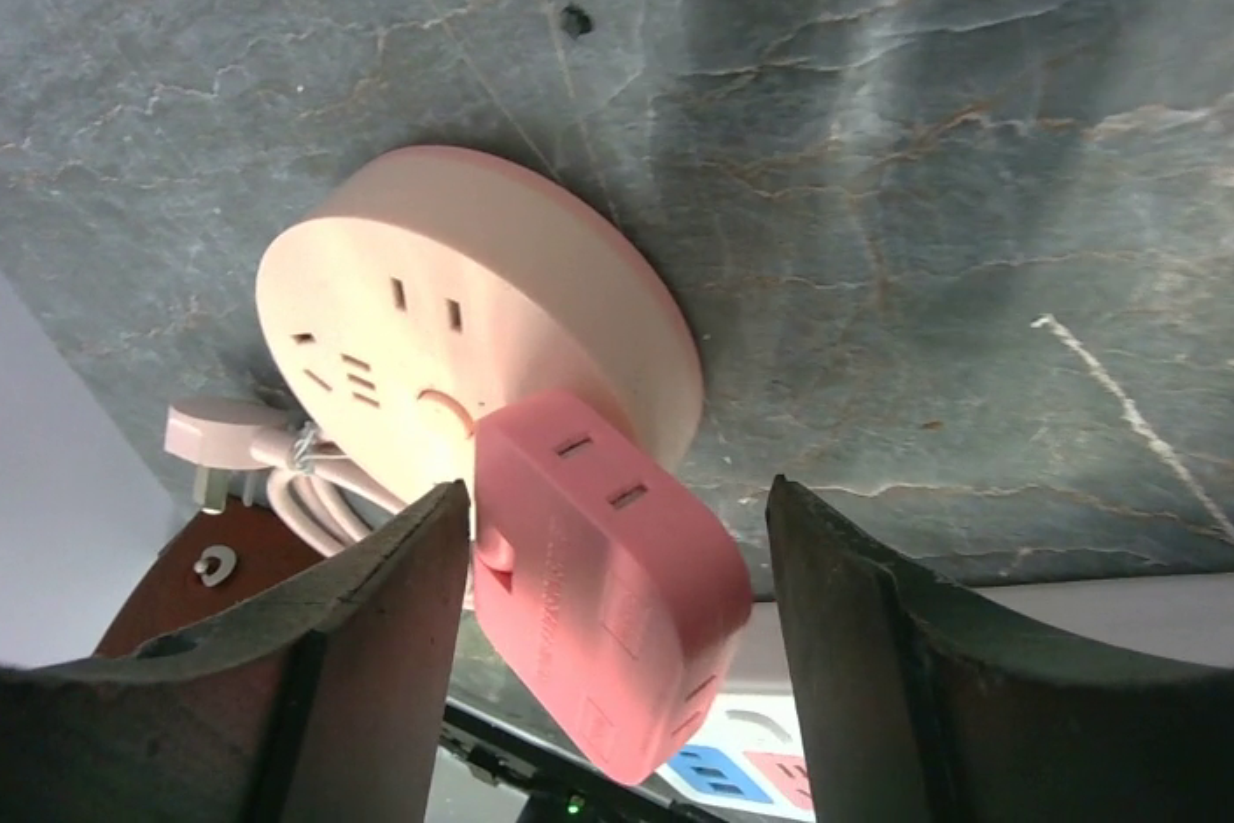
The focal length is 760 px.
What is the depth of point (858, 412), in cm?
15.6
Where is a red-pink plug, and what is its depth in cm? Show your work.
Location: (609, 569)
Endpoints: (476, 430), (708, 705)
Size in pixels = √((708 - 476)² + (705 - 430)²) = 360 px
Physical size ≈ 5.9 cm
Distance from the camera = focal length · physical size / size in pixels = 760 · 5.9 / 360 = 12.5 cm
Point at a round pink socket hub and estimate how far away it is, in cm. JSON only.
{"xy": [461, 296], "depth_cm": 13.7}
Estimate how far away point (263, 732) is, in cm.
6.4
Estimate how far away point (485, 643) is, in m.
0.344
